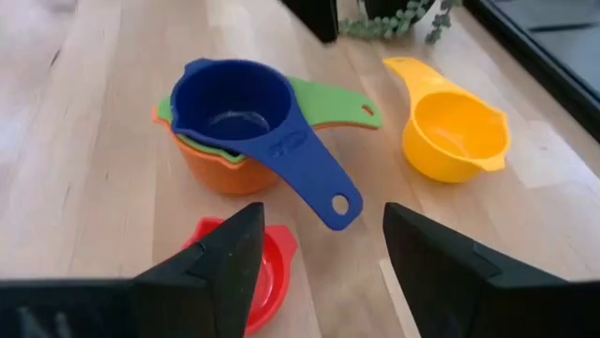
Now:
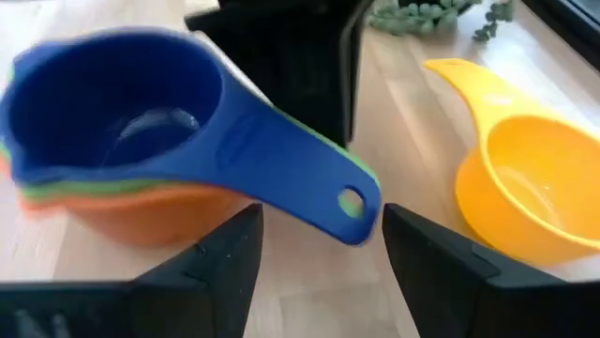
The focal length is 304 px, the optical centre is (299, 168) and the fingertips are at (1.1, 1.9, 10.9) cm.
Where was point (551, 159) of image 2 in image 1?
[461, 118]
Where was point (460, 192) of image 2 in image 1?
[403, 143]
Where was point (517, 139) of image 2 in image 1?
[438, 108]
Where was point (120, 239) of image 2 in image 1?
[201, 184]
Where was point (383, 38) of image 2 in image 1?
[357, 43]
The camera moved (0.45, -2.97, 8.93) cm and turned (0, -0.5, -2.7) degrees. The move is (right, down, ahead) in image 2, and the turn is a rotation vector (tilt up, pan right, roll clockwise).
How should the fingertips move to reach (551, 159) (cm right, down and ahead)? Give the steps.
Same point in image 1: (461, 118)
Lens distortion: small
With the camera's turn undone = (461, 118) rotated by (0, 0.5, 2.7) degrees = (467, 126)
Parallax in x = 467 - 551 = -84 px
Pixels from centre = 467 - 299 = 168 px
Depth = (focal length * move right - pixels from centre * move ahead) / parallax = (304 * 0.45 - 168 * 8.93) / (-84) = (136.8 - 1500.24) / (-84) = -1363.44 / (-84) = 16.2 cm
Right of the camera: about 13.6 cm
Down from the camera: about -0.5 cm
Offset = (right, down, depth) - fingertips = (13.6, -0.5, 16.2) - (1.1, 1.9, 10.9) = (12.5, -2.4, 5.3) cm
Would closing now pinch that exact spot? no
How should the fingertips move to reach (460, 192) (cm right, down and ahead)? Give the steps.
Same point in image 1: (403, 143)
Lens distortion: small
With the camera's turn undone = (403, 143) rotated by (0, 0.5, 2.7) degrees = (407, 148)
Parallax in x = 407 - 460 = -53 px
Pixels from centre = 407 - 299 = 108 px
Depth = (focal length * move right - pixels from centre * move ahead) / parallax = (304 * 0.45 - 108 * 8.93) / (-53) = (136.8 - 964.44) / (-53) = -827.64 / (-53) = 15.6 cm
Right of the camera = (x - centre x) * depth / focal length = (460 - 299) * 15.6 / 304 = 8.3 cm
Down from the camera = (y - centre y) * depth / focal length = (192 - 168) * 15.6 / 304 = 1.2 cm
Offset = (right, down, depth) - fingertips = (8.3, 1.2, 15.6) - (1.1, 1.9, 10.9) = (7.2, -0.7, 4.7) cm
Would closing now pinch that exact spot? no
